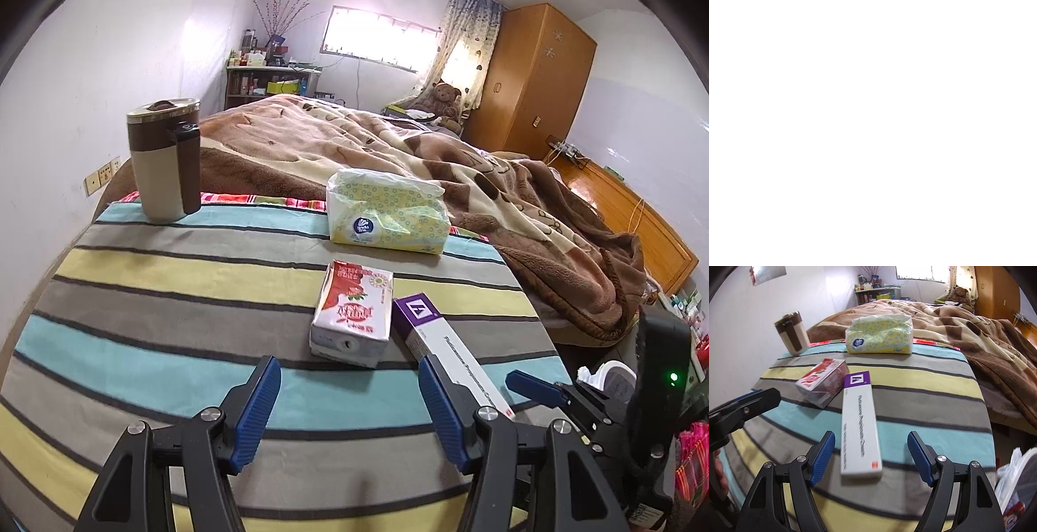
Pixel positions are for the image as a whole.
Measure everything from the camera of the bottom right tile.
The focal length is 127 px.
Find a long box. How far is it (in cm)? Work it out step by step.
Location: (859, 427)
Edges: (841, 424), (876, 424)
Size in pixels = 876 - 841 = 35 px
Actual size: about 3.5 cm
Depth = focal length * actual size / size in pixels = 127 * 3.5 / 35 = 12.7 cm
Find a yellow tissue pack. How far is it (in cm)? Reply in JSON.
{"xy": [880, 335], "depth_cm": 22.1}
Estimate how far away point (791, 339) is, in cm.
25.6
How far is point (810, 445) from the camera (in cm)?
13.6
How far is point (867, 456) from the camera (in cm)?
9.9
